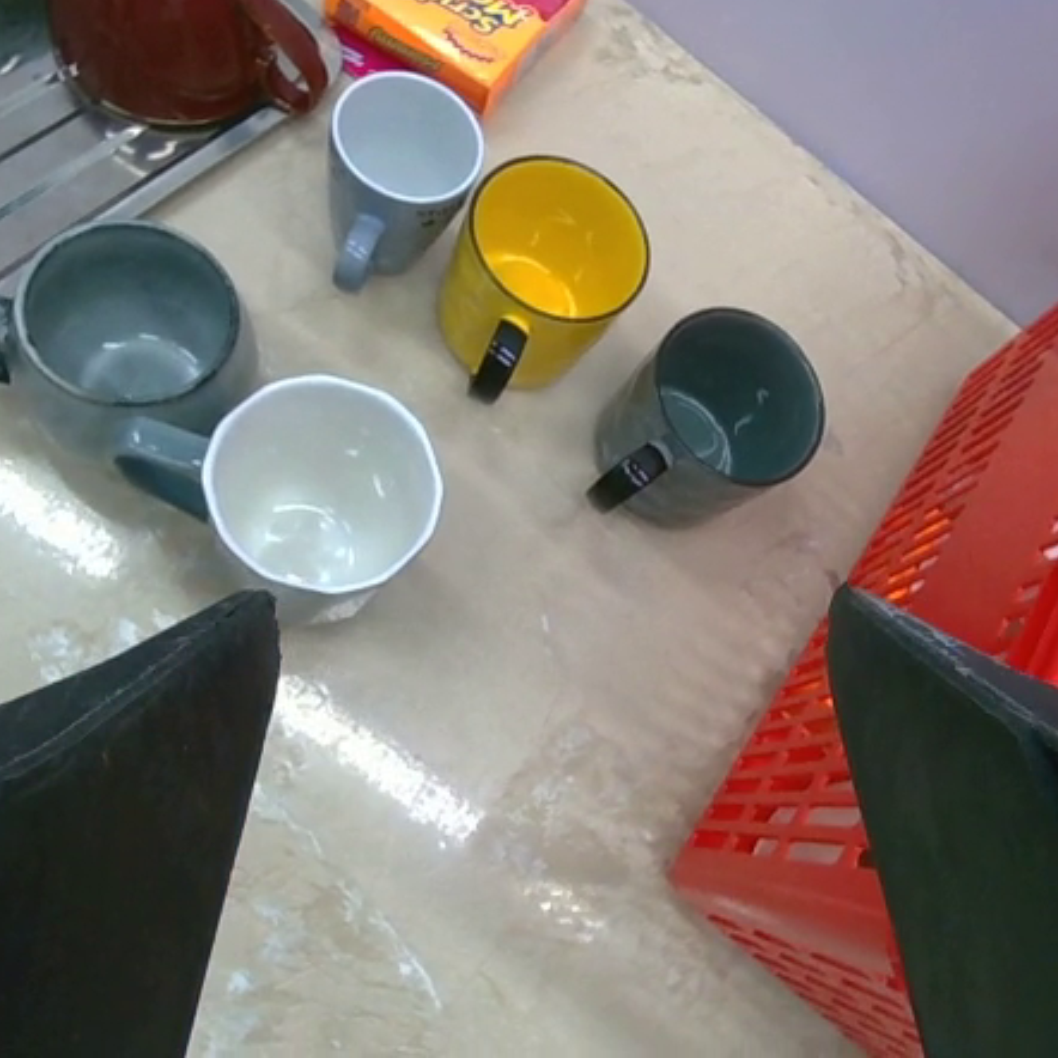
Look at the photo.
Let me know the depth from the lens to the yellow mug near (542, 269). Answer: Approx. 19.4 inches
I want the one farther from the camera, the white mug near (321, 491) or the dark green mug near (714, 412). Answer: The dark green mug
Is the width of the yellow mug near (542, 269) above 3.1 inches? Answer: Yes
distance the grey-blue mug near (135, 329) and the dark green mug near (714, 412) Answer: Approx. 11.5 inches
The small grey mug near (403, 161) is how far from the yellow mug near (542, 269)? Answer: Approx. 3.6 inches
